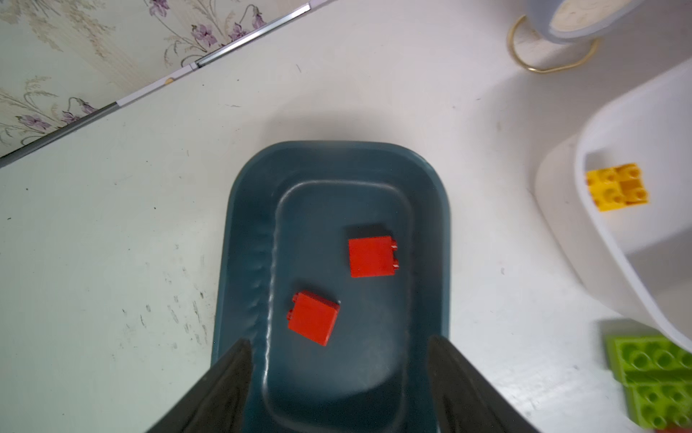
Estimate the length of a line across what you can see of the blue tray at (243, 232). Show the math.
Physical span: about 16.4 cm
Edges: (219, 285), (449, 290)
Apparent span = sqrt((449 - 219)^2 + (290 - 285)^2) = 230 px
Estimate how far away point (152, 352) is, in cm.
25.6
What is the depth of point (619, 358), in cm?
18.8
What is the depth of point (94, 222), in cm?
28.0
